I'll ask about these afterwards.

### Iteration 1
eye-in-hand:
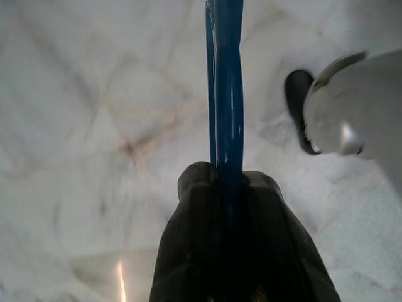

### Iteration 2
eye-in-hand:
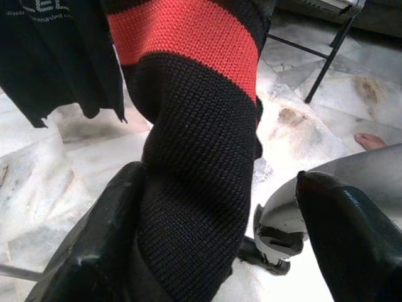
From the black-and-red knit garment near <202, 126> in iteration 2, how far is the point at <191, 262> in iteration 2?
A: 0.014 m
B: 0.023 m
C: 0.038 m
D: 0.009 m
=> C: 0.038 m
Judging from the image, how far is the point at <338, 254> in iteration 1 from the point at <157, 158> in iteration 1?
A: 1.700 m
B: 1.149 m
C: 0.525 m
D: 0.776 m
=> C: 0.525 m
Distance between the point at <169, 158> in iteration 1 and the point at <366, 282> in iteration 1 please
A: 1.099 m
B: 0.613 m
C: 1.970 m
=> B: 0.613 m
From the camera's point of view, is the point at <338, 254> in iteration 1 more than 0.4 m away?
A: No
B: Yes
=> B: Yes
